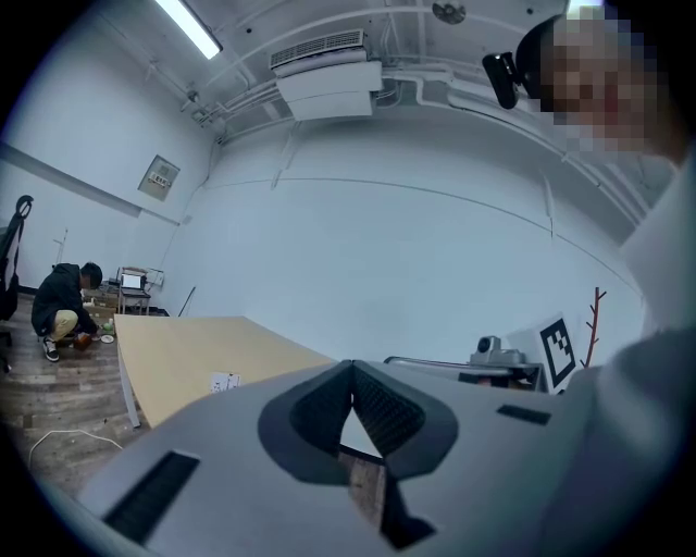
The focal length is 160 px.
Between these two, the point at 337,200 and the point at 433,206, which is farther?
the point at 337,200

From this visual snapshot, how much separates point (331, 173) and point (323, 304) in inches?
45.97

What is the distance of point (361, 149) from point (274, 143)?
124.4cm

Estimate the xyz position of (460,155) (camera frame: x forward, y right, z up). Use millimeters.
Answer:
(1098, 1012, 1132)

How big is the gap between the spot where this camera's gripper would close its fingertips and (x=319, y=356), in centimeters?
107.0

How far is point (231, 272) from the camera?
1.44 meters

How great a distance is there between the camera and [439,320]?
3.216ft

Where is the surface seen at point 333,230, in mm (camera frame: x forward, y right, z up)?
(1246, -123, 387)

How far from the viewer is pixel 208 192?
6.044 ft

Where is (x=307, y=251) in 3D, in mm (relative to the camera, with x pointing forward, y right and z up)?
(1267, -333, 220)

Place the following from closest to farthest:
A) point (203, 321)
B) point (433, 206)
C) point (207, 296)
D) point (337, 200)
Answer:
1. point (203, 321)
2. point (433, 206)
3. point (337, 200)
4. point (207, 296)

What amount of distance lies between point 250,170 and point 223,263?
1.22 metres

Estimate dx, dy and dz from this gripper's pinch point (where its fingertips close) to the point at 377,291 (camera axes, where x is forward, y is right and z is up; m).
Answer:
(0.992, 0.189, -0.026)

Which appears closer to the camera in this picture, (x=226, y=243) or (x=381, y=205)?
(x=381, y=205)

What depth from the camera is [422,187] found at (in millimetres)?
1133

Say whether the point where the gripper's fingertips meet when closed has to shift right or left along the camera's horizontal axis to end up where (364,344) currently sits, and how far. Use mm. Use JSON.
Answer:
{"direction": "right", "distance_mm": 100}

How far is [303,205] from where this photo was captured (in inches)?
53.15

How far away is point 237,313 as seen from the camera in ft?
4.44

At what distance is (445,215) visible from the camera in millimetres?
1063

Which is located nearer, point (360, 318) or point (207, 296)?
point (360, 318)

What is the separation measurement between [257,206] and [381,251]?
136.2 cm

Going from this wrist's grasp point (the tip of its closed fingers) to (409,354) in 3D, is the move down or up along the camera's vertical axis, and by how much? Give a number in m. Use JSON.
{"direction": "down", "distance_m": 0.443}

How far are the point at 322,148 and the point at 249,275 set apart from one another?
1.49 metres

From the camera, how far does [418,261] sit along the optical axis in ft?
3.50

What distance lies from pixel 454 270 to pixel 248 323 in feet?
5.23

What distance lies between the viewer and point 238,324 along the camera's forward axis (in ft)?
3.54

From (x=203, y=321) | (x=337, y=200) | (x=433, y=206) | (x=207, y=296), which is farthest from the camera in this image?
(x=207, y=296)
